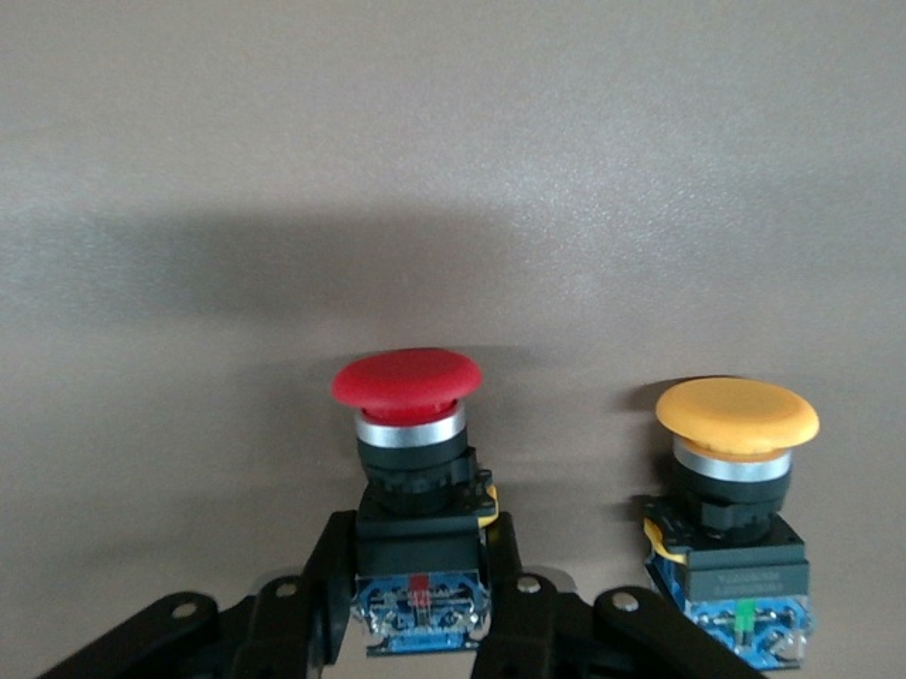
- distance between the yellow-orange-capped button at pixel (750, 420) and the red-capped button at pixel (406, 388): 0.087 metres
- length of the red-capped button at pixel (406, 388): 0.036 metres
